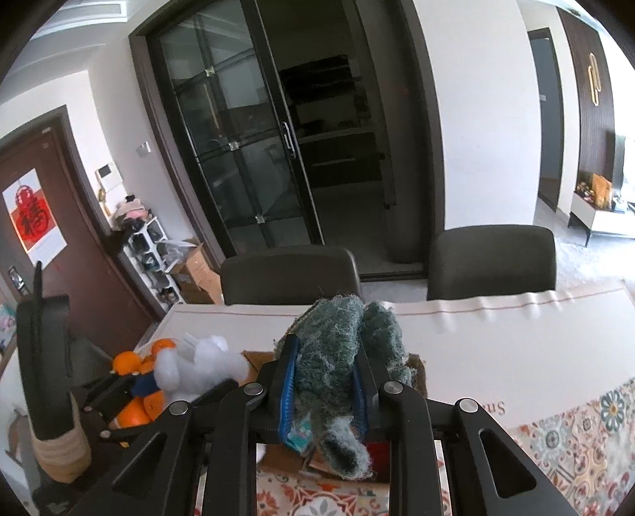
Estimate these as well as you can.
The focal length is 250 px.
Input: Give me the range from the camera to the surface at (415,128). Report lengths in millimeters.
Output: Around 1168 millimeters
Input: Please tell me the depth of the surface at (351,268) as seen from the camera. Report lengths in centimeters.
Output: Around 53.3 centimeters
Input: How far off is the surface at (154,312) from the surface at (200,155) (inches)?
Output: Around 53.0 inches
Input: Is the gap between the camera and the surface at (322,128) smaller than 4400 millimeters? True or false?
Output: True
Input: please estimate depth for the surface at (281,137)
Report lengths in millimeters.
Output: Around 1226 millimeters
